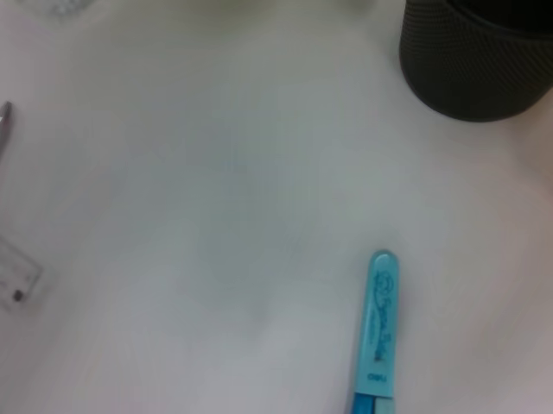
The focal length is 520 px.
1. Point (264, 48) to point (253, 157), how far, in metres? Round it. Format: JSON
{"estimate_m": 0.06}
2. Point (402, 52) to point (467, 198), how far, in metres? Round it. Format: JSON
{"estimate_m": 0.08}
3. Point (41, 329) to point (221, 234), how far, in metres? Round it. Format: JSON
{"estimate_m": 0.11}
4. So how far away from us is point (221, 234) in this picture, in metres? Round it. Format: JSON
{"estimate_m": 0.28}
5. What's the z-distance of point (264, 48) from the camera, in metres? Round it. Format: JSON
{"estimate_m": 0.28}
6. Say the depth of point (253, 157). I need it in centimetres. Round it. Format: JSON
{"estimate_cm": 28}
